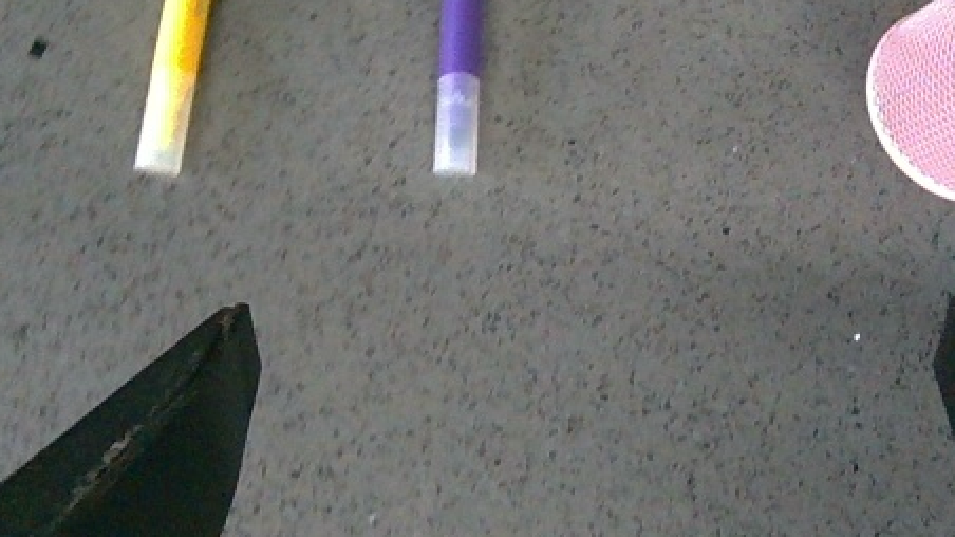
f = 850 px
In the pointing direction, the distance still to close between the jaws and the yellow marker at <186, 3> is 214mm.
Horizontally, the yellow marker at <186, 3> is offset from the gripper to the left.
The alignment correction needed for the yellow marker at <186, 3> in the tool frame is 124mm left and 35mm down.
